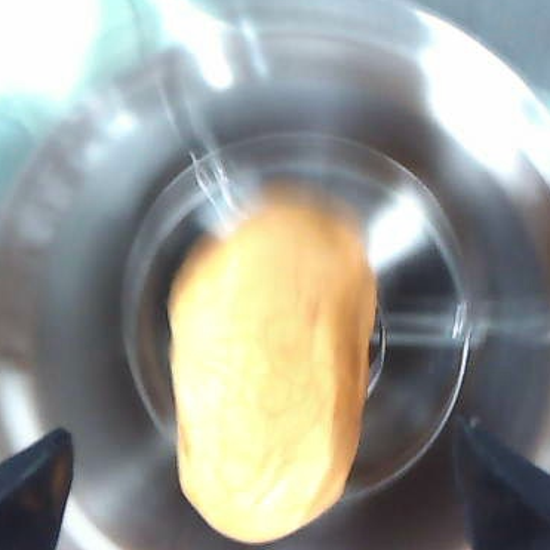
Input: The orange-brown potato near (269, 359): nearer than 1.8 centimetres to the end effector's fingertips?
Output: no
